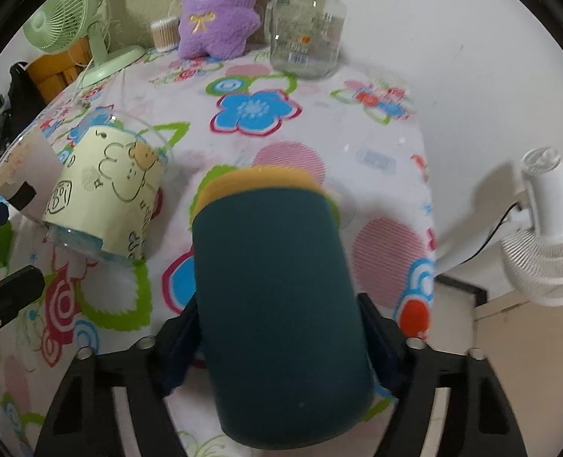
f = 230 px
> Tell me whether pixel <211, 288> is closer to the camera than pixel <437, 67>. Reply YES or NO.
YES
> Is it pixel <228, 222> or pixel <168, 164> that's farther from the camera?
pixel <168, 164>
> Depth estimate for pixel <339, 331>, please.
about 0.072 m
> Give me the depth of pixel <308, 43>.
about 0.201 m
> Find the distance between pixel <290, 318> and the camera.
about 0.070 m
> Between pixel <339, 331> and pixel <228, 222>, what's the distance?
about 0.056 m
